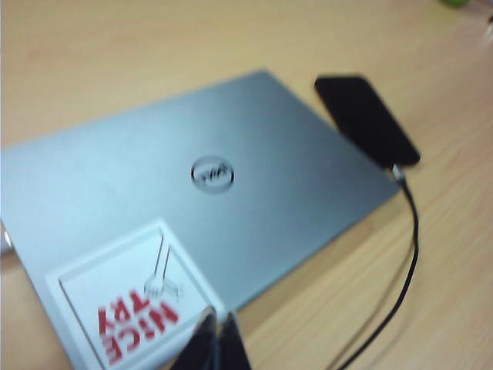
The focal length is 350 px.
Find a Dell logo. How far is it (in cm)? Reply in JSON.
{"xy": [212, 175], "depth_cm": 32.5}
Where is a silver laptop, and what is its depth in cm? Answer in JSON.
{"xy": [250, 179], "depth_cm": 33.1}
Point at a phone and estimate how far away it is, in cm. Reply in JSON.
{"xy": [360, 113], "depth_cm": 44.2}
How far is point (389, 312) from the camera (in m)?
0.292
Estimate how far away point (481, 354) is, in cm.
28.3
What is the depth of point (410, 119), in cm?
47.1
